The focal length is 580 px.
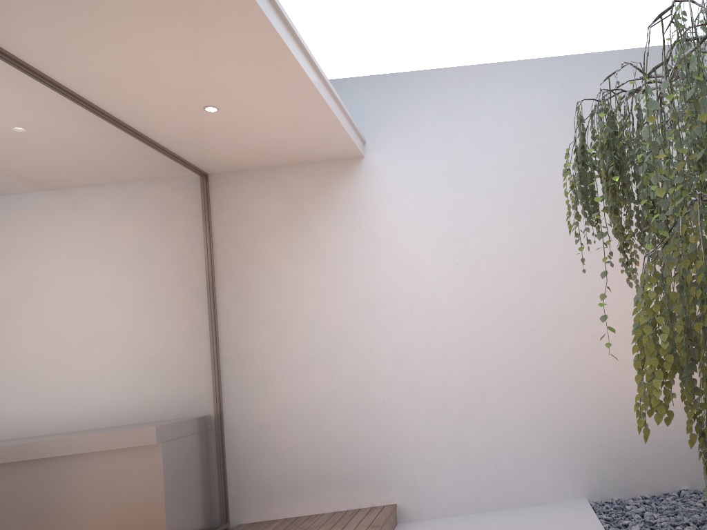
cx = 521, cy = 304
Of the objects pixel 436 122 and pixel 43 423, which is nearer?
pixel 43 423

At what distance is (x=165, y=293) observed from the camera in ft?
11.4

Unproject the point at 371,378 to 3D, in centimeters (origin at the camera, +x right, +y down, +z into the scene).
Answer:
(-101, 52, 406)

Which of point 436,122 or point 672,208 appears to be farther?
point 436,122

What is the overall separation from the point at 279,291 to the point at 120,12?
2.09 metres

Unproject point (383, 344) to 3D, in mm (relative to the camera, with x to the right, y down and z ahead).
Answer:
(-932, 279, 4077)

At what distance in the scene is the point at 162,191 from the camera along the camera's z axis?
3.55 meters

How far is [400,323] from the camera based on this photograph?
4.09m

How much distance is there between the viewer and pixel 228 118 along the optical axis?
10.9 feet

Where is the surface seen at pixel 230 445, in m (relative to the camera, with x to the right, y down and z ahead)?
(-1.95, 0.97, 3.99)

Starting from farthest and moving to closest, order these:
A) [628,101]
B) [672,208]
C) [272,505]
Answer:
[628,101] > [272,505] > [672,208]

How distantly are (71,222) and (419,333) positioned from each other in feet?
6.73

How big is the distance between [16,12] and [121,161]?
104cm

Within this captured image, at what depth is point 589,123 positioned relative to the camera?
4247 mm

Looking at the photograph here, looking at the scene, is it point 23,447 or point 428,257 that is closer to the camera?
point 23,447

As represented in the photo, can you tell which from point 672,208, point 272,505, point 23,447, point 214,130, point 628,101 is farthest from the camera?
point 628,101

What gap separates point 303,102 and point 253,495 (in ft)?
8.53

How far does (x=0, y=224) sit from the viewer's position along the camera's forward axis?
2.34m

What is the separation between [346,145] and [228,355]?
5.43ft

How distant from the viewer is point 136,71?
2724mm

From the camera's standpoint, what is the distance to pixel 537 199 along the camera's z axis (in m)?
4.19

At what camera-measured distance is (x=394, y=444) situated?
158 inches

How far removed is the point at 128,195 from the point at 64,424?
1304 mm
